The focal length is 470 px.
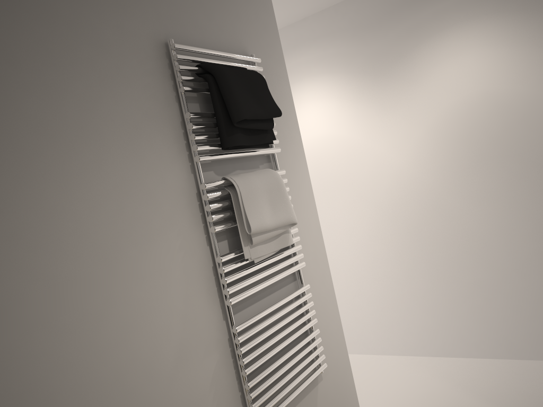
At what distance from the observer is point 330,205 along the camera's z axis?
3.52 meters

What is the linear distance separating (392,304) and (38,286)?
2.75 meters

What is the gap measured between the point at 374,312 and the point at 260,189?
7.11 feet

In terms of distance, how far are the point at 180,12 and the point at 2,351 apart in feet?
3.73

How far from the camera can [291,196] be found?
1945 millimetres

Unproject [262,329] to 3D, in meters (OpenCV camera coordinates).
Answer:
(-0.03, 0.49, 1.64)

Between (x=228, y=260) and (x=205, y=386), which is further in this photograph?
(x=228, y=260)

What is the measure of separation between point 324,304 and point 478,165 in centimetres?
153

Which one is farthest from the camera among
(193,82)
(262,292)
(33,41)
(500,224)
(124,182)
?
(500,224)

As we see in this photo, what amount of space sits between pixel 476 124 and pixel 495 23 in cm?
60

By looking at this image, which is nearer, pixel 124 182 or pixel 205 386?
pixel 124 182

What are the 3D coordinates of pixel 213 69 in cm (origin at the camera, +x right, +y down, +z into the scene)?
(-19, -39, 153)

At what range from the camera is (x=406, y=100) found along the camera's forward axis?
3107mm

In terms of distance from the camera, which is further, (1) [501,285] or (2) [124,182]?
(1) [501,285]

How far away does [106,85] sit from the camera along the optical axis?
1284 mm

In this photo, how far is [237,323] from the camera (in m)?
1.55

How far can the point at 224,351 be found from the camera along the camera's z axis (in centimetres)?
147

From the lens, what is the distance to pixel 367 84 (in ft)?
10.6

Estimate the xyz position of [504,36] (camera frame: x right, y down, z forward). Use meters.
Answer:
(1.36, -0.89, 2.74)

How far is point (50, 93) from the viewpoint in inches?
45.0

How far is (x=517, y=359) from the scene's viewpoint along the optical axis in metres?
2.93

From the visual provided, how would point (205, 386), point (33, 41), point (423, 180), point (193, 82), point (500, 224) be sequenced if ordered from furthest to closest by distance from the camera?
point (423, 180) → point (500, 224) → point (193, 82) → point (205, 386) → point (33, 41)

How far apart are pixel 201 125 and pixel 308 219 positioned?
731 millimetres
